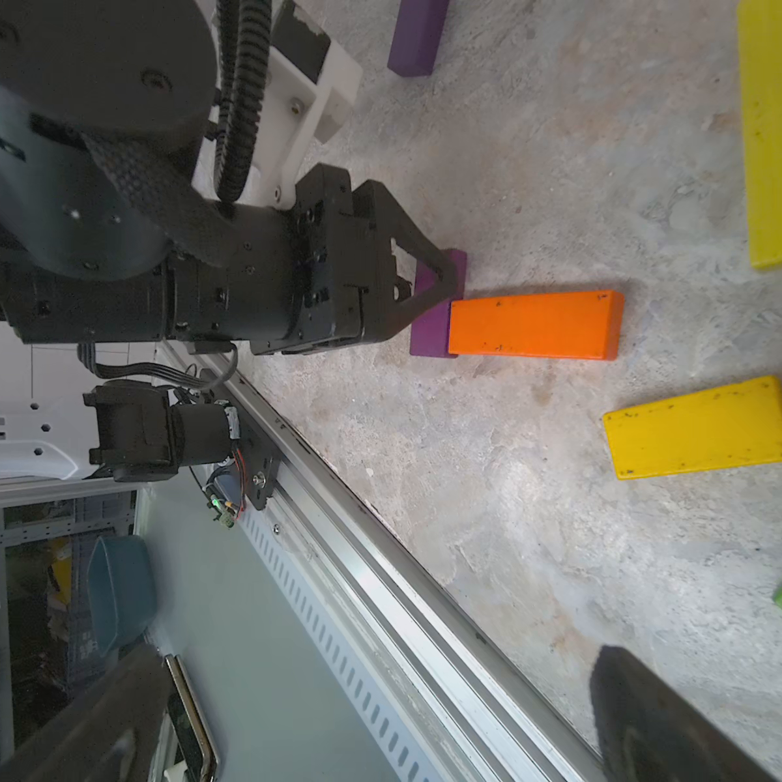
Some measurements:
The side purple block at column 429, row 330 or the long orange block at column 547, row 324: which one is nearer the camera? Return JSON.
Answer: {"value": "long orange block"}
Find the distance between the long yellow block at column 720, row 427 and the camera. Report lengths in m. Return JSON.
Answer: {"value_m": 0.168}
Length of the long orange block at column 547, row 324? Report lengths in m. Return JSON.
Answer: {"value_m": 0.090}
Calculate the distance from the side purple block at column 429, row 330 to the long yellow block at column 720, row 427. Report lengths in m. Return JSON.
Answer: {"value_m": 0.155}
